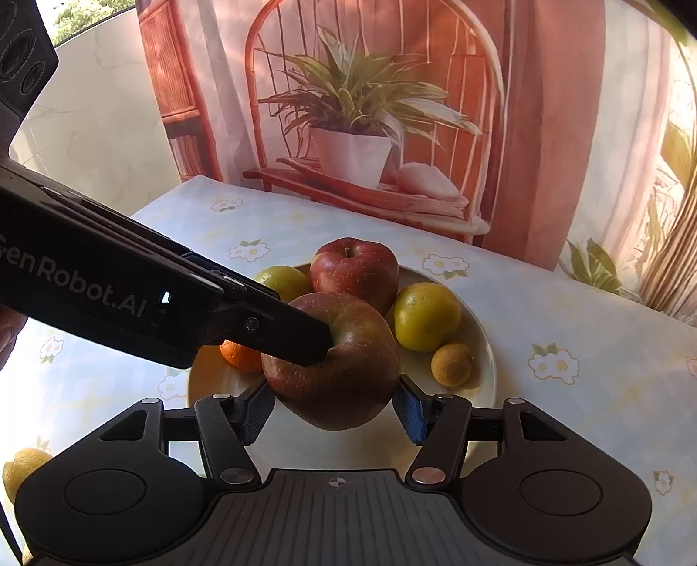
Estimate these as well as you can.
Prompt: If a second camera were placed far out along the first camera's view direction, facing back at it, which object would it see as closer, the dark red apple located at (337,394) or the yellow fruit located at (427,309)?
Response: the yellow fruit

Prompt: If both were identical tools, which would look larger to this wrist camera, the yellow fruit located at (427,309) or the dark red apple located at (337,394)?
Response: the dark red apple

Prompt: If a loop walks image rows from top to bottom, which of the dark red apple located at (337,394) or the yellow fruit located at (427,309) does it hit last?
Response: the dark red apple

